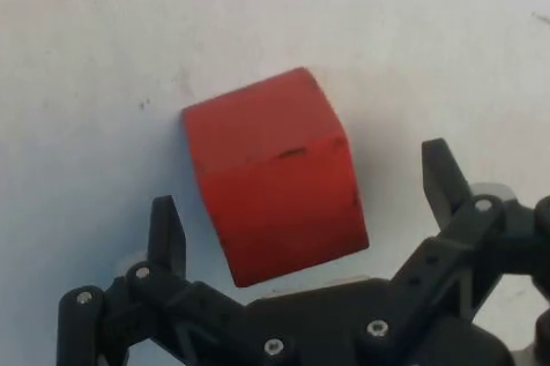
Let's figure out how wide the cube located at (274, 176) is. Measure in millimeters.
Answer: About 48 mm.
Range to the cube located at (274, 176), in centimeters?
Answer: About 21.7 cm.
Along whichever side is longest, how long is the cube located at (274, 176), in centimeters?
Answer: I'd put the cube located at (274, 176) at 6.7 cm.
